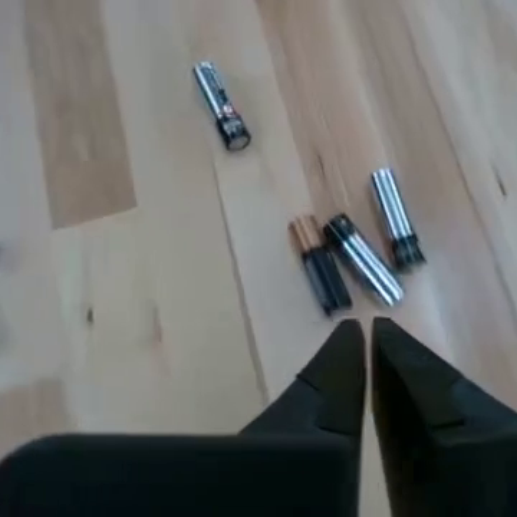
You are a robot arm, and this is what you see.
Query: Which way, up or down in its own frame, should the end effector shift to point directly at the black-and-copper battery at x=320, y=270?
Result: Down
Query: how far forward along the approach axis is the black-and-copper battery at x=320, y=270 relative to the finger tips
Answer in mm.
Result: Approximately 107 mm
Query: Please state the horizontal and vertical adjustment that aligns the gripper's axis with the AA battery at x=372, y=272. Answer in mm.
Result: 15 mm to the right, 25 mm down
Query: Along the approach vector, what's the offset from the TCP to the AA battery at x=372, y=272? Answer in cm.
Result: Approximately 10.6 cm
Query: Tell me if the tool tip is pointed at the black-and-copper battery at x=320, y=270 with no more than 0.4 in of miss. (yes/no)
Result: No
